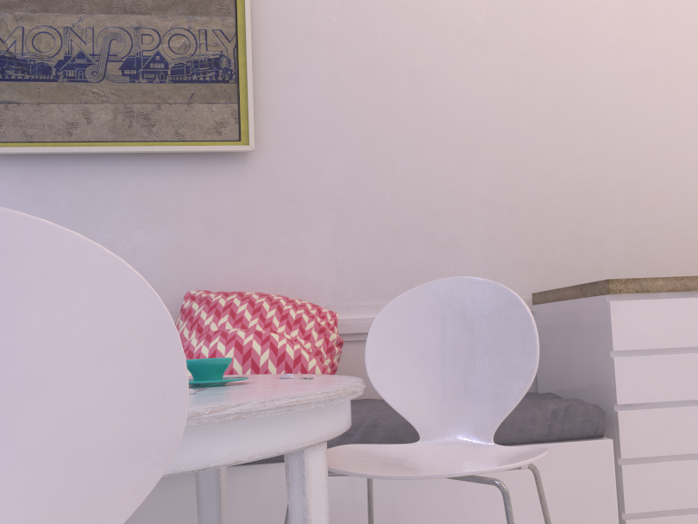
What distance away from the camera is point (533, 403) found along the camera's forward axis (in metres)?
2.14

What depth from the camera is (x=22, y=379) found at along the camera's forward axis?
71 cm

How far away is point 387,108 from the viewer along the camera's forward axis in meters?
2.93

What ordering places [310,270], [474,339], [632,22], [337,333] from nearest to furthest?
1. [474,339]
2. [337,333]
3. [310,270]
4. [632,22]

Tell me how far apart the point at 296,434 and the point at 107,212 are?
6.34 ft

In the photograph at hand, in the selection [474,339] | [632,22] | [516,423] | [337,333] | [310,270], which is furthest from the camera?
[632,22]

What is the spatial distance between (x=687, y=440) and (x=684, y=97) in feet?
5.01

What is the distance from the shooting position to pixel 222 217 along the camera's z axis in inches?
111

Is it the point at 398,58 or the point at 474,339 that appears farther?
the point at 398,58

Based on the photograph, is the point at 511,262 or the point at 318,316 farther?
the point at 511,262

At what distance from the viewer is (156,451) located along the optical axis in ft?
2.53

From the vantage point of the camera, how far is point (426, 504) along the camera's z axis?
2054 mm

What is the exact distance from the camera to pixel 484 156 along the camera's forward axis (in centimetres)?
295

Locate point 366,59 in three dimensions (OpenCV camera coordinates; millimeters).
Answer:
(67, -774, 2942)

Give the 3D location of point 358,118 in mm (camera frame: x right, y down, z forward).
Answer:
(37, -544, 2914)

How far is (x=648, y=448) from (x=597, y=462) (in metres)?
0.19

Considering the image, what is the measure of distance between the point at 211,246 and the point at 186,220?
0.13m

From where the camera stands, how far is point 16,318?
0.71 meters

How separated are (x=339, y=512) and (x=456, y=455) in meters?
0.45

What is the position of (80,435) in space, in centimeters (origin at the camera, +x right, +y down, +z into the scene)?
(-25, 16, 73)

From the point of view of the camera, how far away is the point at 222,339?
2340 mm

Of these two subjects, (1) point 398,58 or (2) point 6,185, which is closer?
(2) point 6,185

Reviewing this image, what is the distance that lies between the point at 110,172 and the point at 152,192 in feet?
0.54
